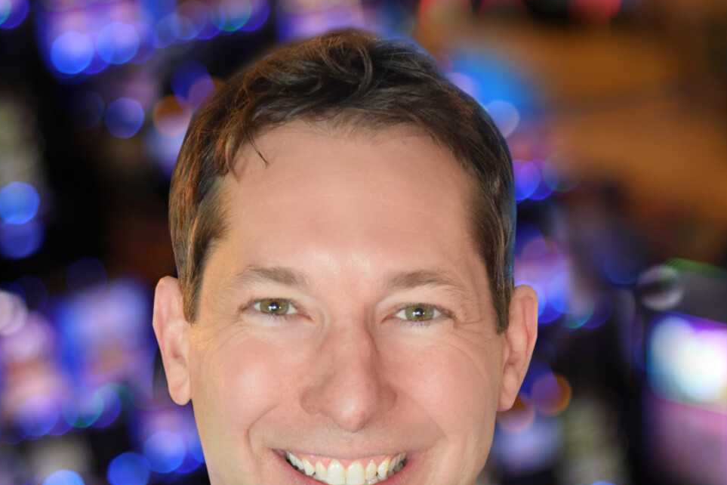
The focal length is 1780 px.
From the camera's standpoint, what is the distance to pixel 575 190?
10017mm

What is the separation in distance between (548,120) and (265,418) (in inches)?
398

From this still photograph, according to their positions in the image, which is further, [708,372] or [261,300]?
[708,372]

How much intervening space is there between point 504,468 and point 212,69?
107 inches

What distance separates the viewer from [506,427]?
8018mm

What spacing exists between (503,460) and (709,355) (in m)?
1.04

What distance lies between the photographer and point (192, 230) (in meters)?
1.43

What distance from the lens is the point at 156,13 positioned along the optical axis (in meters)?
9.39

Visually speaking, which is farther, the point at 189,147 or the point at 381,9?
the point at 381,9

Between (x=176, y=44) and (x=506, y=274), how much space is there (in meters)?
7.95

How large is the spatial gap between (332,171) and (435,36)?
9904 mm

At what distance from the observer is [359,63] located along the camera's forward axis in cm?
139

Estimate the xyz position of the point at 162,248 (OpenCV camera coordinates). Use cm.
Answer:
(-101, 3, 899)

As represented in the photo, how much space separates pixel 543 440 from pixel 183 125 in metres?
2.35

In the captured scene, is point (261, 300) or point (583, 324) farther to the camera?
point (583, 324)

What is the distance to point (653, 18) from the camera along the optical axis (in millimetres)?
11902

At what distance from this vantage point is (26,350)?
8.21 meters

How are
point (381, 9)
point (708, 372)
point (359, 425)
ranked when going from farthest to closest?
point (381, 9), point (708, 372), point (359, 425)

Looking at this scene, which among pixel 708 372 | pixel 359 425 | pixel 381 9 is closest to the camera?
pixel 359 425

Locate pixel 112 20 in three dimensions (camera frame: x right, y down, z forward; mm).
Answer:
(-1262, -1117, 9069)

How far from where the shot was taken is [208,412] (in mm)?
1388

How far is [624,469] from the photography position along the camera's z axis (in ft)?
26.4

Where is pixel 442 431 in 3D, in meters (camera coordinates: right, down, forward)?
(0.06, 0.14, 1.36)
